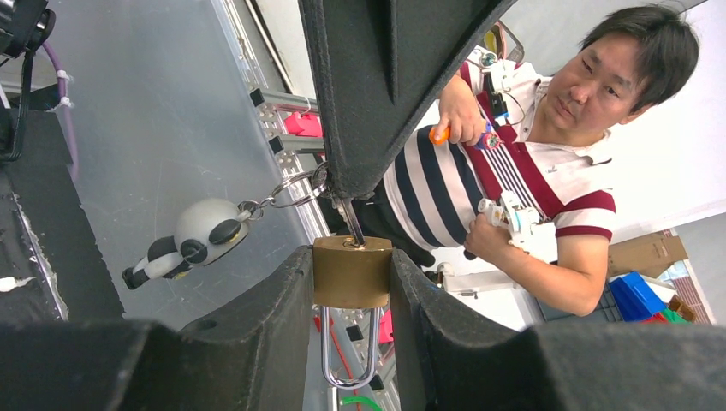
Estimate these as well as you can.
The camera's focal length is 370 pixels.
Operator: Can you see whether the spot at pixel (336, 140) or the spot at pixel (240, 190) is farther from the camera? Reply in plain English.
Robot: Checking the spot at pixel (336, 140) against the spot at pixel (240, 190), the farther from the camera turns out to be the spot at pixel (240, 190).
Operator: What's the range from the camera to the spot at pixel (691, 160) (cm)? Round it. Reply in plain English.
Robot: The spot at pixel (691, 160) sits 149 centimeters from the camera.
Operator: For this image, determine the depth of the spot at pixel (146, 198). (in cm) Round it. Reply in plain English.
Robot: The distance from the camera to the spot at pixel (146, 198) is 48 centimeters.
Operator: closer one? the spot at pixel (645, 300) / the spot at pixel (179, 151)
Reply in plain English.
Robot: Between the spot at pixel (645, 300) and the spot at pixel (179, 151), the one more in the foreground is the spot at pixel (179, 151).
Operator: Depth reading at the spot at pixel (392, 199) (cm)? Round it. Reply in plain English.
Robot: Relative to the camera, the spot at pixel (392, 199) sits at a depth of 100 centimeters.
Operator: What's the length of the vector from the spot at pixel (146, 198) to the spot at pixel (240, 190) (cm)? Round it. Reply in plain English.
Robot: The Euclidean distance from the spot at pixel (146, 198) to the spot at pixel (240, 190) measures 17 centimeters.
